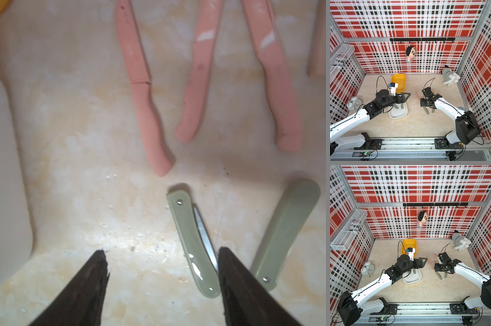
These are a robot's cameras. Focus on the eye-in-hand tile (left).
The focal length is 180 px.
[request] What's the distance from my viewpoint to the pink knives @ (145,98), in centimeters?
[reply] The camera is 18.2 centimeters from the pink knives @ (145,98).
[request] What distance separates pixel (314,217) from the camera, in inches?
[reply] I'd estimate 6.6 inches.
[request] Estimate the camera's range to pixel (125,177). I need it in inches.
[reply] Estimated at 7.6 inches.
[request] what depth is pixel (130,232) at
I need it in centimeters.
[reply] Somewhere near 19.4 centimeters.
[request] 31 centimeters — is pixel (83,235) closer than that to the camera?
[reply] Yes.
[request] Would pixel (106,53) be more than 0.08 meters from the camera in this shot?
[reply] Yes.
